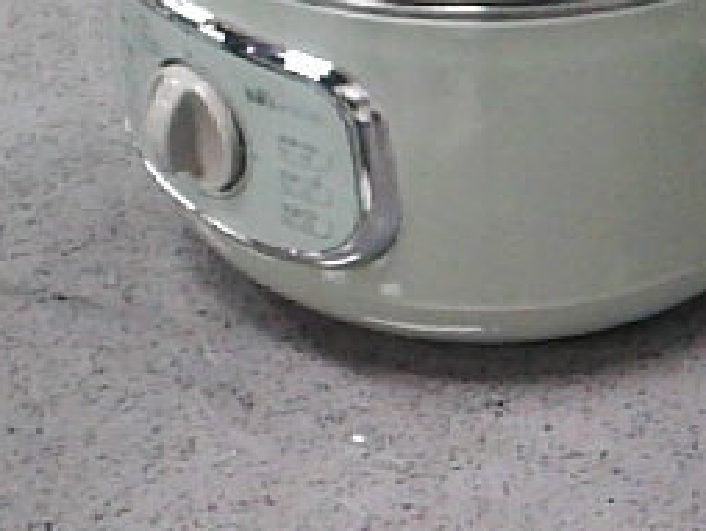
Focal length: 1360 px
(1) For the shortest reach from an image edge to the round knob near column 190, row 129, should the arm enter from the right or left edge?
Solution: left
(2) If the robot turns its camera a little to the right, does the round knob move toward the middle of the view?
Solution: no
